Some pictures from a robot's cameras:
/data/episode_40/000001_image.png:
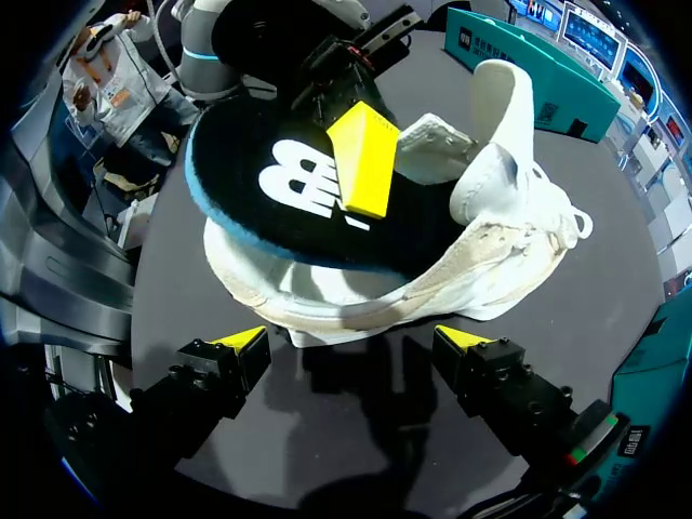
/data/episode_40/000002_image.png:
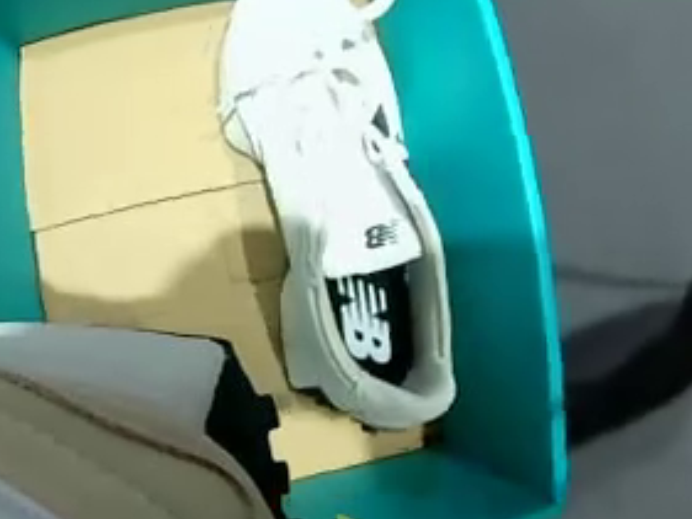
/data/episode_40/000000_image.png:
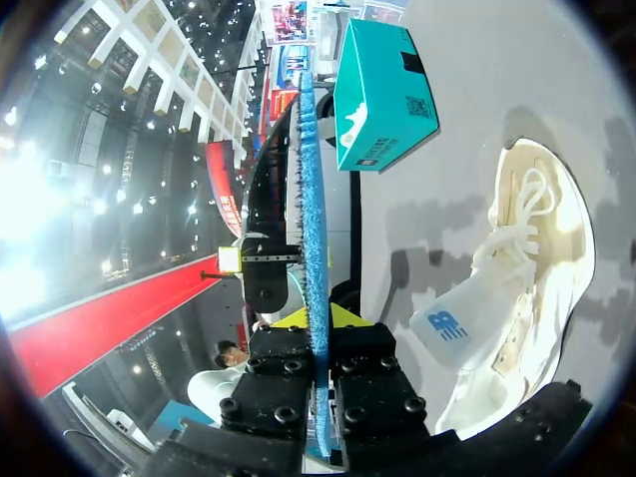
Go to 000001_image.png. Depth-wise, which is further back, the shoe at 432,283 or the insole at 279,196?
Of the shoe at 432,283 and the insole at 279,196, the camera is farther from the shoe.
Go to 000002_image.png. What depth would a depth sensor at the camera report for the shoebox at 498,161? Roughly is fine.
From where the picture was taken, the shoebox at 498,161 is about 260mm away.
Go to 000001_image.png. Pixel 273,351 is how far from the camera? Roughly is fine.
From the lens, pixel 273,351 is about 172mm away.
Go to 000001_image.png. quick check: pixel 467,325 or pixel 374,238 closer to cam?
Looking at pixel 467,325 and pixel 374,238, what sits nearer the lens is pixel 374,238.
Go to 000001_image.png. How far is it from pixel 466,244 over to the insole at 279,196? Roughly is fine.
The distance separating pixel 466,244 and the insole at 279,196 is roughly 65mm.
